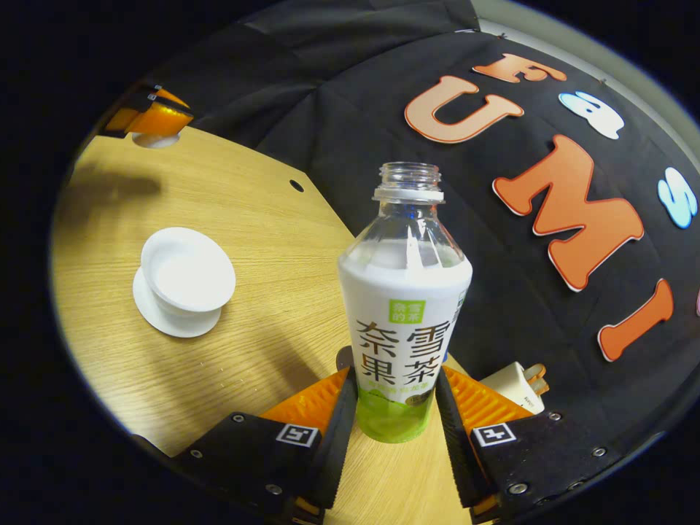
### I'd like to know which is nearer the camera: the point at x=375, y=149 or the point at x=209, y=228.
the point at x=209, y=228

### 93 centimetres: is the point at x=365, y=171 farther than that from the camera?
no

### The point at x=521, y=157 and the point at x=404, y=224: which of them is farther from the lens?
the point at x=521, y=157

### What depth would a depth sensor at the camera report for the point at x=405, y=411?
10 centimetres

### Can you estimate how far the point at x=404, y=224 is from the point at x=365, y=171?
60 centimetres

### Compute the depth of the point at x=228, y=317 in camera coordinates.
23 centimetres

